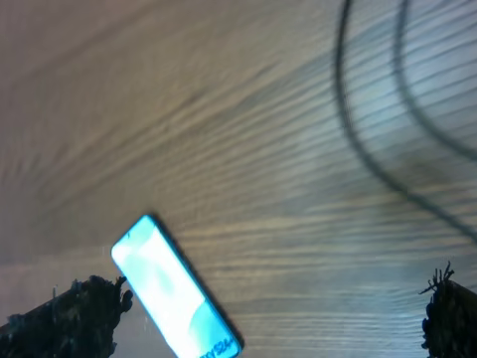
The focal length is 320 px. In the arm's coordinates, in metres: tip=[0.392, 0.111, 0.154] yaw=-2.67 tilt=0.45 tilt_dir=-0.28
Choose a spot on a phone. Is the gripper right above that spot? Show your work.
Phone: pixel (199, 336)
Going straight down, the gripper lands at: (350, 198)
Error right in the picture ≈ -0.135 m
Error up in the picture ≈ -0.142 m
Picture right, in the arm's axes = (cos(yaw), sin(yaw)) = (cos(-2.67), sin(-2.67)) = (-0.891, -0.454)
Picture up, in the arm's axes = (-sin(yaw), cos(yaw)) = (0.454, -0.891)
Move = error right × picture right + error up × picture up = -0.135 × (-0.891, -0.454) + (-0.142) × (0.454, -0.891) = (0.056, 0.188) m
Target = tip + move = (0.392, 0.111) + (0.056, 0.188) = (0.448, 0.299) m
Distance to move = √(0.056² + 0.188²) = 0.196 m
Lined up (within 0.02 m)? 0.196 ≥ 0.02, so no
